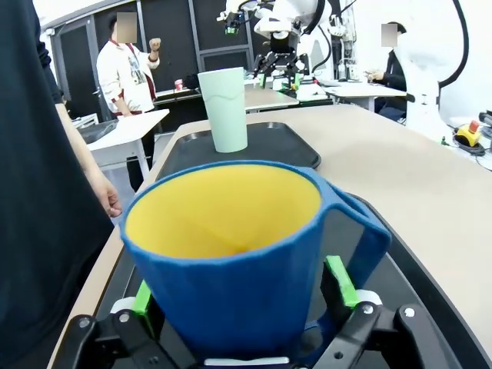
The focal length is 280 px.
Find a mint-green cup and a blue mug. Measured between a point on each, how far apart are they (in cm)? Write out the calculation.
Mint-green cup: at (223, 84), depth ~ 47.4 cm
Blue mug: at (221, 286), depth ~ 7.3 cm
Gap across the image ~ 21.5 cm
Depth gap = 47.4 - 7.3 = 40.1 cm
Total distance = sqrt(gap across the image**2 + depth gap**2) = sqrt(21.5**2 + 40.1**2) = 45.5 cm
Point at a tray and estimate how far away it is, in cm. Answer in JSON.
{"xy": [272, 141], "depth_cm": 56.6}
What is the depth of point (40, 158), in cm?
30.0
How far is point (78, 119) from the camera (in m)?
3.360
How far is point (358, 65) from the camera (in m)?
4.073
